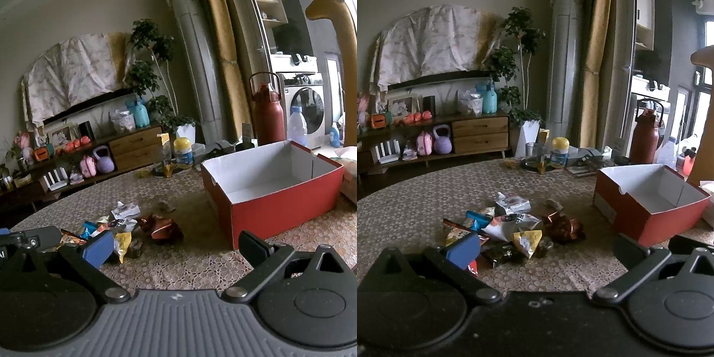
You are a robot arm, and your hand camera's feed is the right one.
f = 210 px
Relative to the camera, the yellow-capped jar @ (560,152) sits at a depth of 71.2 centimeters.
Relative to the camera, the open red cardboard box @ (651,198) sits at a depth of 58.1 centimeters.
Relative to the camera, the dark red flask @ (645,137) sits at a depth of 63.4 centimeters.
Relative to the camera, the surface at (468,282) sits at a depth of 6.4 centimeters.
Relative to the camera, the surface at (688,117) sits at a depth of 209.4 centimeters.
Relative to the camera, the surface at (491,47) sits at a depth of 154.7 centimeters.
